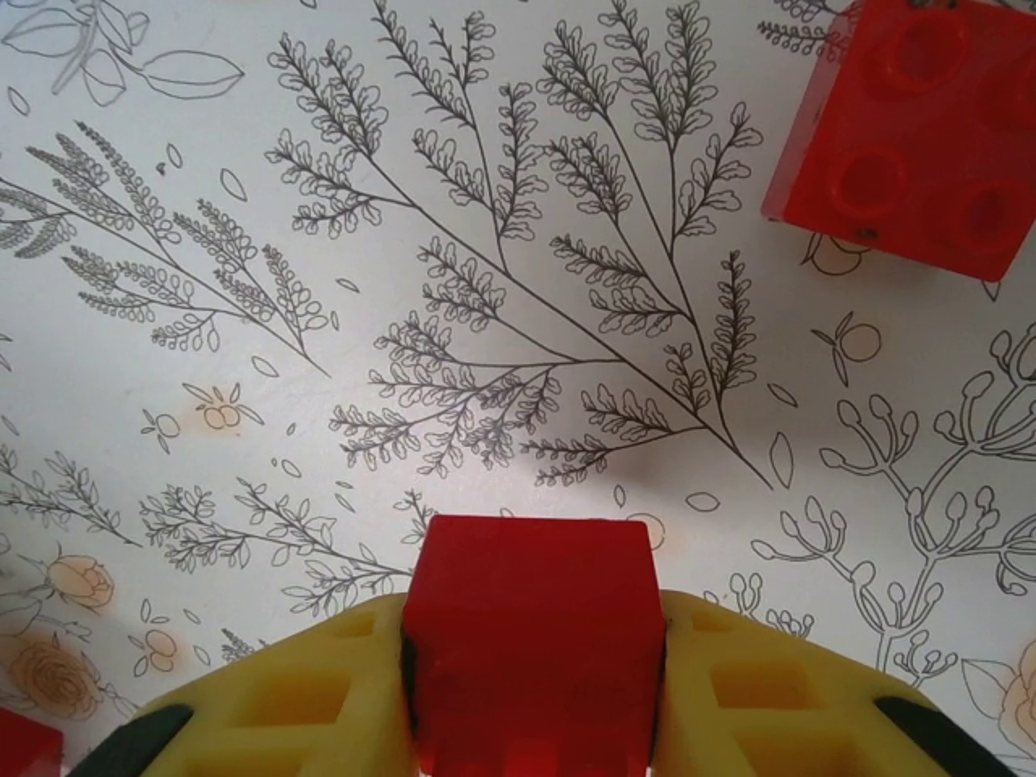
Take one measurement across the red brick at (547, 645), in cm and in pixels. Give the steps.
Actual size ~ 3.2 cm
Endpoints: (405, 645), (664, 645)
Size in pixels = 664 - 405 = 259 px
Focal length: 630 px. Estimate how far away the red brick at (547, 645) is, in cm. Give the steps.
Distance from the camera = focal length * actual size / size in pixels = 630 * 3.2 / 259 = 7.8 cm
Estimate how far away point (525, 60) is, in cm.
10.7
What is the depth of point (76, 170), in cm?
12.8
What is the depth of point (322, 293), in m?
0.126
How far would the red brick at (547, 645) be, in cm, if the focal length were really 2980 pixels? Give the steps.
Distance from the camera = focal length * actual size / size in pixels = 2980 * 3.2 / 259 = 36.8 cm
